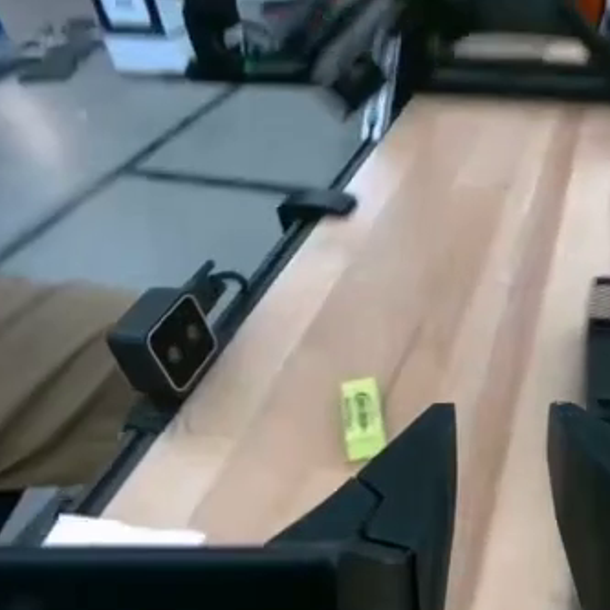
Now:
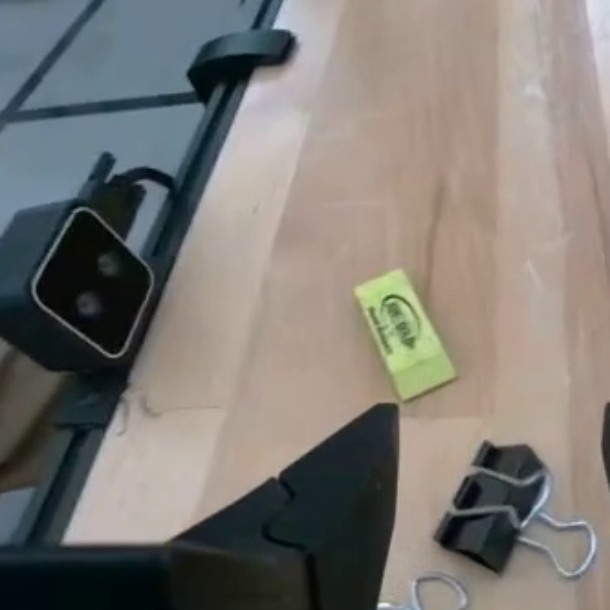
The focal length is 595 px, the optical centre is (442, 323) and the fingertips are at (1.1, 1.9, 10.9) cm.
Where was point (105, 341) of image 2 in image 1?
[176, 379]
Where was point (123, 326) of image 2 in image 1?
[189, 372]
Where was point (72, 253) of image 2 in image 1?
[175, 321]
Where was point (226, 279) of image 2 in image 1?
[261, 355]
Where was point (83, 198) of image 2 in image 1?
[189, 287]
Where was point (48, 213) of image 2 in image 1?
[168, 294]
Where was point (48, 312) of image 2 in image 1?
[152, 353]
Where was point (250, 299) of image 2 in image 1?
[273, 372]
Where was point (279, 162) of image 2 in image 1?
[320, 284]
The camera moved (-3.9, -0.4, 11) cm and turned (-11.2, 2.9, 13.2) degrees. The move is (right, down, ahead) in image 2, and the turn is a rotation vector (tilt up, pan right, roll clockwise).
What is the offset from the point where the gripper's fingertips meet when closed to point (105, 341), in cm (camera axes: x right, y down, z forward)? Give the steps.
Match in image 1: (176, 379)
Lens distortion: small
Without the rotation = (176, 379) rotated by (11.2, -2.9, -13.2) degrees = (149, 327)
Disparity in x = 149 - 105 = 44 px
Pixels from centre = 149 - 442 = -293 px
Depth = (focal length · move right - pixels from centre · move ahead) / disparity = (595 · (-3.9) - (-293) · 11) / 44 = (-2320.5 - (-3223)) / 44 = 902.5 / 44 = 20.5 cm
Right of the camera = (x - centre x) · depth / focal length = (105 - 442) · 20.5 / 595 = -11.6 cm
Down from the camera = (y - centre y) · depth / focal length = (341 - 323) · 20.5 / 595 = 0.6 cm
Offset = (right, down, depth) - fingertips = (-11.6, 0.6, 20.5) - (1.1, 1.9, 10.9) = (-12.7, -1.3, 9.6) cm
Is that point where the fingertips would close? no
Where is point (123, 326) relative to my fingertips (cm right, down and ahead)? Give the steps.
Match in image 1: (189, 372)
Lens distortion: small
Without the rotation = (189, 372) rotated by (11.2, -2.9, -13.2) degrees = (160, 317)
Disparity in x = 160 - 123 = 37 px
Pixels from centre = 160 - 442 = -282 px
Depth = (focal length · move right - pixels from centre · move ahead) / disparity = (595 · (-3.9) - (-282) · 11) / 37 = (-2320.5 - (-3102)) / 37 = 781.5 / 37 = 21.1 cm
Right of the camera = (x - centre x) · depth / focal length = (123 - 442) · 21.1 / 595 = -11.3 cm
Down from the camera = (y - centre y) · depth / focal length = (326 - 323) · 21.1 / 595 = 0.1 cm
Offset = (right, down, depth) - fingertips = (-11.3, 0.1, 21.1) - (1.1, 1.9, 10.9) = (-12.4, -1.8, 10.2) cm
Is that point where the fingertips would close? no
